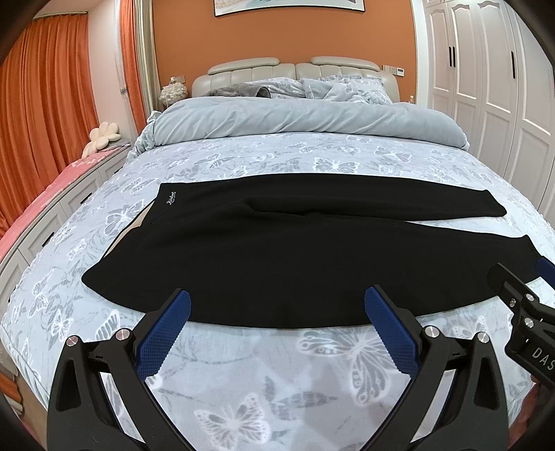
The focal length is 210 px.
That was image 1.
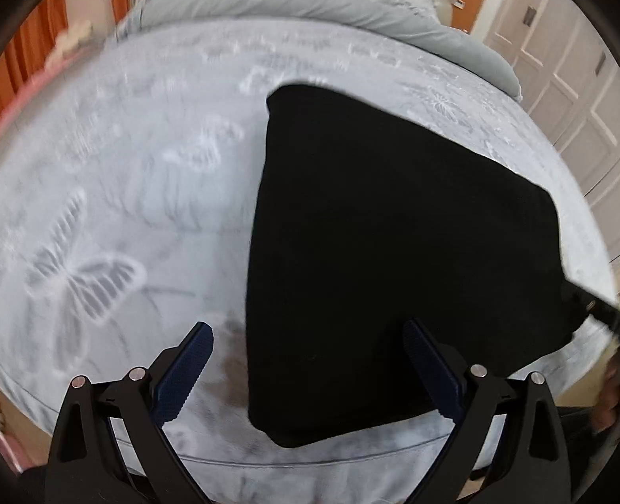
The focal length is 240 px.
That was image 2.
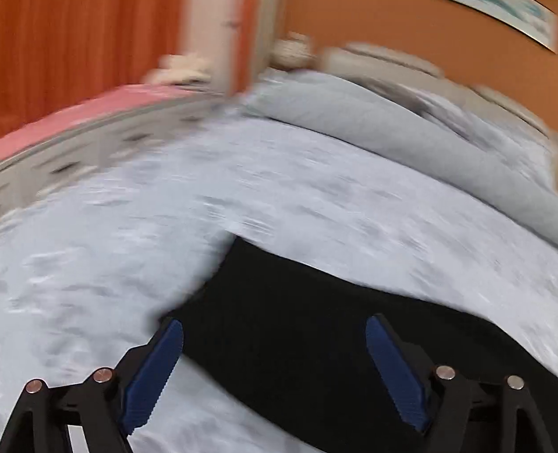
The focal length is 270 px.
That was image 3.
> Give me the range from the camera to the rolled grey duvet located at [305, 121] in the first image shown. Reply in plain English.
The depth of the rolled grey duvet located at [305, 121] in the first image shown is 84.6 centimeters.
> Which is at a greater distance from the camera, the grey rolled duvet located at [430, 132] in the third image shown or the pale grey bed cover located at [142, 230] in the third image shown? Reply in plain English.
Checking the grey rolled duvet located at [430, 132] in the third image shown against the pale grey bed cover located at [142, 230] in the third image shown, the farther from the camera turns out to be the grey rolled duvet.
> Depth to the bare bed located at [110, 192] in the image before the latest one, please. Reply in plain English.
The bare bed located at [110, 192] in the image before the latest one sits 15.9 centimeters from the camera.
